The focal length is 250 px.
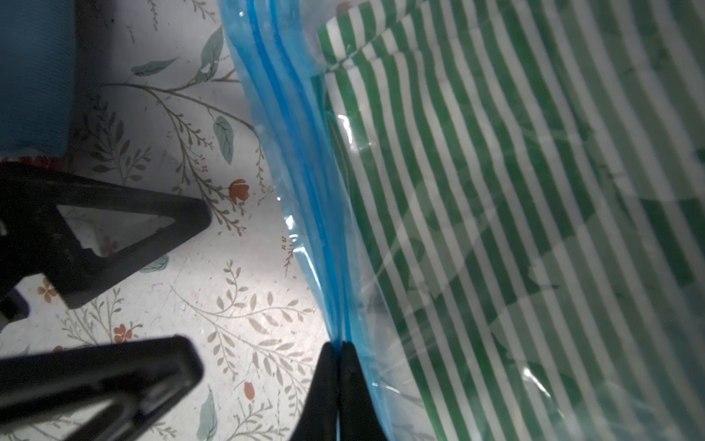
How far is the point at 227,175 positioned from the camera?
13.2cm

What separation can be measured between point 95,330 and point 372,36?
215 mm

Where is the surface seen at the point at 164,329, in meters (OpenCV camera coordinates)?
(-0.102, 0.060, 0.142)

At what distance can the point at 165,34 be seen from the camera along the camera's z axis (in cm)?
13.4

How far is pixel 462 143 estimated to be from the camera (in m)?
0.103

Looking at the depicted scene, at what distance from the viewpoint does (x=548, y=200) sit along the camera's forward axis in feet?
0.332

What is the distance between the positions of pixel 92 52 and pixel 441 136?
0.196 m

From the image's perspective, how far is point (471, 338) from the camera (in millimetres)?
111

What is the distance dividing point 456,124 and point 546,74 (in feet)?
0.121

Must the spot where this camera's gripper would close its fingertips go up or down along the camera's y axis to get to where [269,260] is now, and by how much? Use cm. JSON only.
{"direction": "up", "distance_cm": 3.0}

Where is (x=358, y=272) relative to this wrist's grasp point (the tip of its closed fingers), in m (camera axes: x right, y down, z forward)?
(0.007, -0.026, 0.026)

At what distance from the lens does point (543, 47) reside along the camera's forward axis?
0.095 m

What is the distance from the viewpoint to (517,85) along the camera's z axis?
0.320 ft

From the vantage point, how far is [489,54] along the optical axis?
9.8cm

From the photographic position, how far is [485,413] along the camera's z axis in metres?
0.113

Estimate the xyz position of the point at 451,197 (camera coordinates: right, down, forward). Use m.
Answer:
(0.047, -0.008, 0.106)

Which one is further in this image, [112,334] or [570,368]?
[112,334]

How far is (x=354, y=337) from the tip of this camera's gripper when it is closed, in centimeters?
3.0

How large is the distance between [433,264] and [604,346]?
0.075 meters

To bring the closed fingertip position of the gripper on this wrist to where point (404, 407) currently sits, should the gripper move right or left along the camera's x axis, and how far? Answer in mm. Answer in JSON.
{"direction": "right", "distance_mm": 30}

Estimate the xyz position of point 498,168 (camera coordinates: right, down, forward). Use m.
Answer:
(0.064, -0.019, 0.102)

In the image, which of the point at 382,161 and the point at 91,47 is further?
the point at 91,47

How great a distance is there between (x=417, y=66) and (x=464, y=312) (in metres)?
0.101

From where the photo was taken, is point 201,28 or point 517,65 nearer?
point 517,65

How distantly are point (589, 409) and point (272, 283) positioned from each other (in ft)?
0.496
